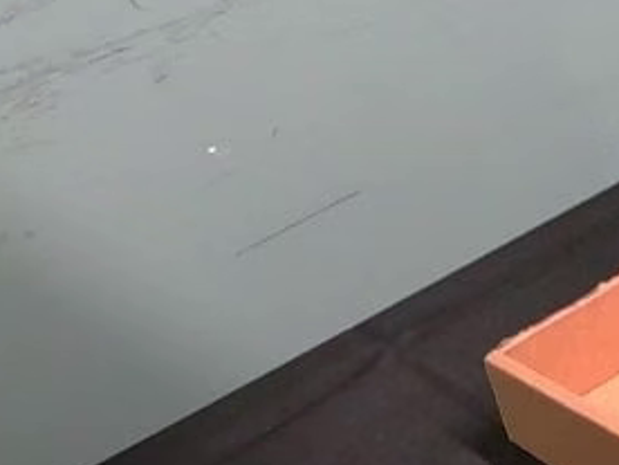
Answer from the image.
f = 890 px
Question: Given pixel (386, 111) and pixel (102, 117), return the one farther from the camera.
Answer: Pixel (386, 111)

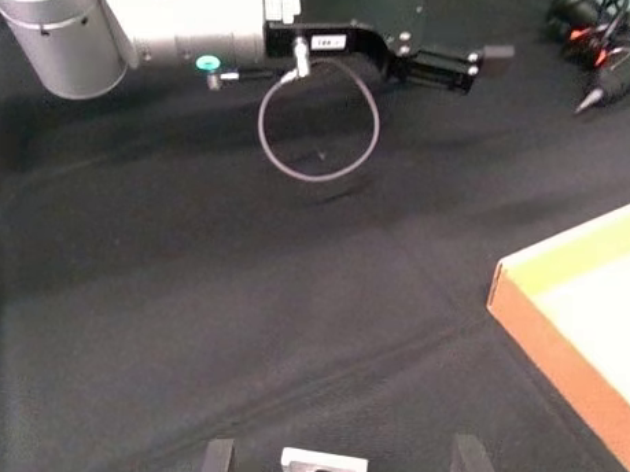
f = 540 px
Question: Given pixel (456, 408) and pixel (29, 292), return the one farther from the camera.
Answer: Pixel (29, 292)

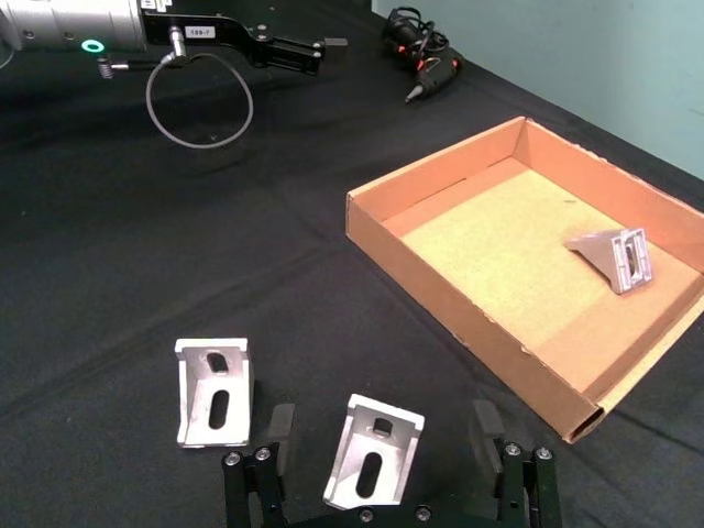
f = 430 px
Question: Given the tan cardboard box at (462, 319) and pixel (387, 130), return the one farther from the camera.
Answer: Pixel (387, 130)

